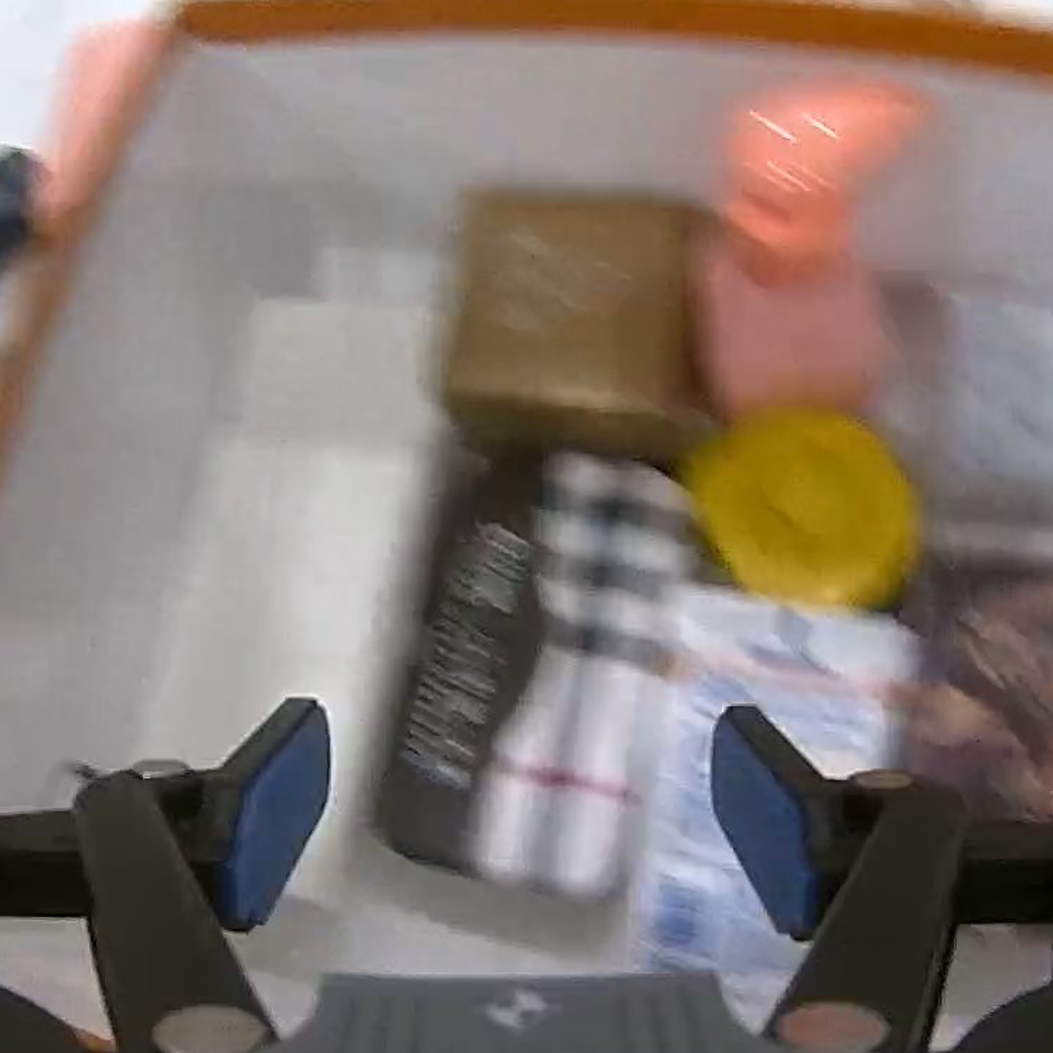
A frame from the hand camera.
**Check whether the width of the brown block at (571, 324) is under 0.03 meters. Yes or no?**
No.

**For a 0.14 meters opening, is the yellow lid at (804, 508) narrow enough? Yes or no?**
Yes.

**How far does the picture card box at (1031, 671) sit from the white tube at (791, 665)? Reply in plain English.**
Straight-line distance, the white tube at (791, 665) to the picture card box at (1031, 671): 0.057 meters.

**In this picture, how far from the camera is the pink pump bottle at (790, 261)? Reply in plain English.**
Relative to the camera, the pink pump bottle at (790, 261) sits at a depth of 0.216 meters.

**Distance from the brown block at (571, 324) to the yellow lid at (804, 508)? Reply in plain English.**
The actual distance between the yellow lid at (804, 508) and the brown block at (571, 324) is close to 0.072 meters.

